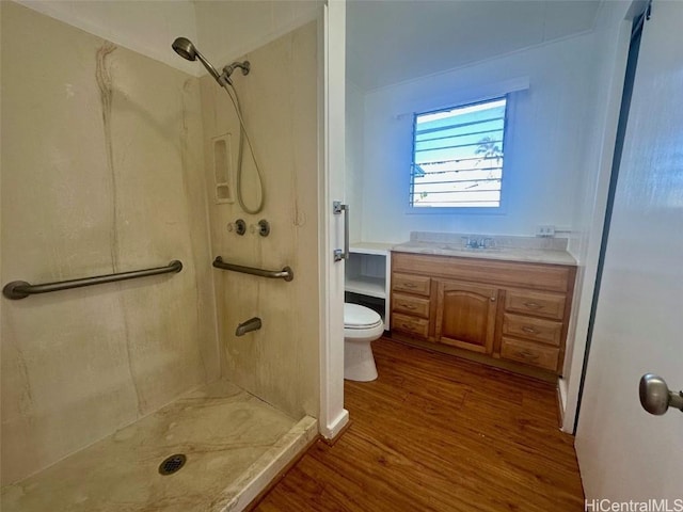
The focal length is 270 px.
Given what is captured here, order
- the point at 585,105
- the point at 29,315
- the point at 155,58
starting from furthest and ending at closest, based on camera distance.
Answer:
the point at 585,105
the point at 155,58
the point at 29,315

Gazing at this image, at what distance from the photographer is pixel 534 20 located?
5.80 feet

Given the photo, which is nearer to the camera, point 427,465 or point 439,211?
point 427,465

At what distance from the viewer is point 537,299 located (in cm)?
173

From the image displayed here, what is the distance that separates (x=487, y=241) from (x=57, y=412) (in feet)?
9.12

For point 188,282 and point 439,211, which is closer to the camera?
point 188,282

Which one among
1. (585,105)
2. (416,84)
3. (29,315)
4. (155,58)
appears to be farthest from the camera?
(416,84)

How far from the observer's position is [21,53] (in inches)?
39.1

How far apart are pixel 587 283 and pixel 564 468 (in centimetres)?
82

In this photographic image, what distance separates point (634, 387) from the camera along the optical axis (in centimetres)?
73

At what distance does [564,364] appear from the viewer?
169cm

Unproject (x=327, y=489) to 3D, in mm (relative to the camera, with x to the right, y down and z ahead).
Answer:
(-58, 943, 1111)

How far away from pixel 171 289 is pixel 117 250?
330 millimetres

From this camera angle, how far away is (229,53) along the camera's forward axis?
136 centimetres

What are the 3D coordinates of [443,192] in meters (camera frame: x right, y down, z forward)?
(0.91, -0.57, 2.46)

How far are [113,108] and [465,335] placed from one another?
2.42 metres

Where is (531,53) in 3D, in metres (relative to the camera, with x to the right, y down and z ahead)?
(1.42, -1.50, 2.04)

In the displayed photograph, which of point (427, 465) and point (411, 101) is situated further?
point (411, 101)

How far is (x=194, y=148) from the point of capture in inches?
60.6

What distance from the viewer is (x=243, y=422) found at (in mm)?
1411

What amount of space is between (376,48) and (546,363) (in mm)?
2484

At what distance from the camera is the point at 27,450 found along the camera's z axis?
1103 mm

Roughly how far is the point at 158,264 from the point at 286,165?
87cm
